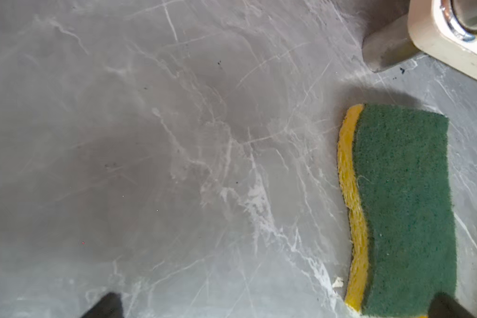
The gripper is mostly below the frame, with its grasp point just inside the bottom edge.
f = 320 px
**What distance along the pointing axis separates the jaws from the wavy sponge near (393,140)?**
4.1 in

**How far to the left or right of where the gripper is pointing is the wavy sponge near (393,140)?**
Right by 2.8 in

